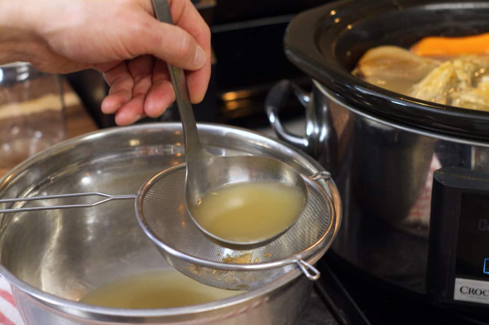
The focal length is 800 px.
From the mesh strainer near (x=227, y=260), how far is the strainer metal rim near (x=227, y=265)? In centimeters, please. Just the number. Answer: 7.9
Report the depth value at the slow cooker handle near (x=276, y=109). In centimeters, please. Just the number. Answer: 72.5
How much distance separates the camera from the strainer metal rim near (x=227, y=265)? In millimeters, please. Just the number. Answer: 518
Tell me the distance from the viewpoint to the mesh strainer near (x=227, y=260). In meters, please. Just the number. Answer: 0.597
